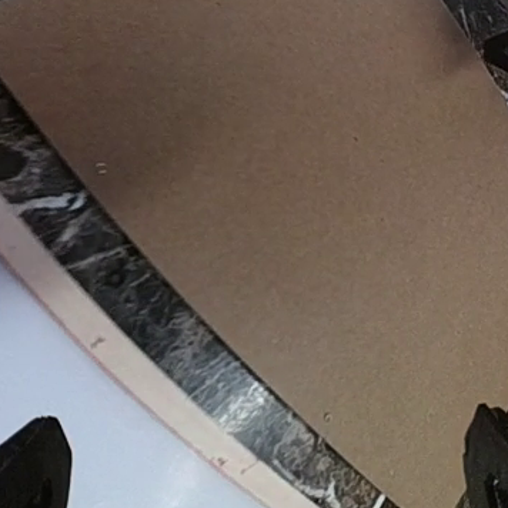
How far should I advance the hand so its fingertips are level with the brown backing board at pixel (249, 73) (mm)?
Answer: 190 mm
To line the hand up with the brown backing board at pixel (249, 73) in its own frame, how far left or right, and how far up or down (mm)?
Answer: Left 8 mm; up 40 mm
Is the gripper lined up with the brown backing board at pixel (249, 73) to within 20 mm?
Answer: No
